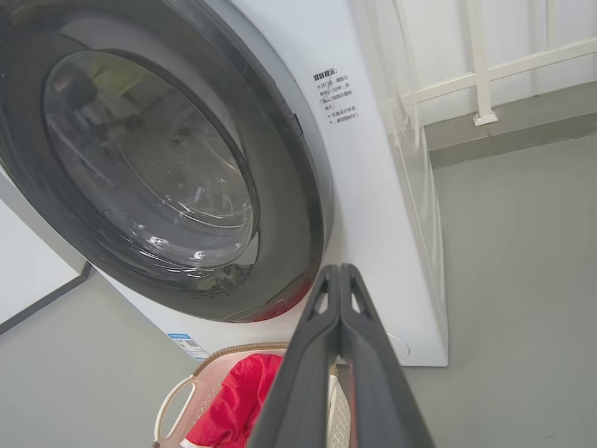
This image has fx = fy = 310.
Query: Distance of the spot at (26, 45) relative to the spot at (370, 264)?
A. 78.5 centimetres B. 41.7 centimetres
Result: B.
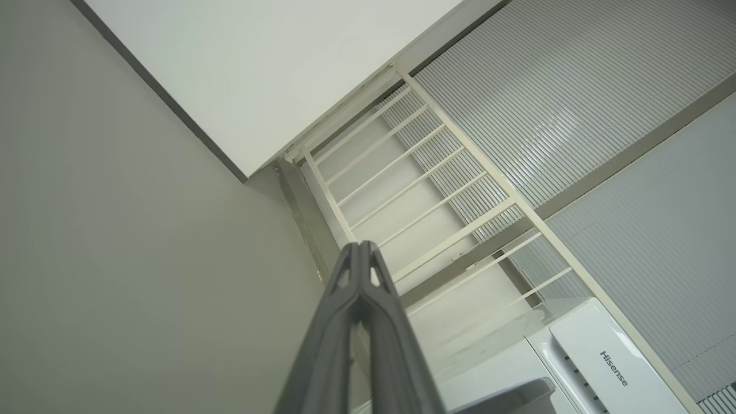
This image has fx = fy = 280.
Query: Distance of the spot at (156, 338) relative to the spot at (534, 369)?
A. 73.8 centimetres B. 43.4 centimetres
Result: A.
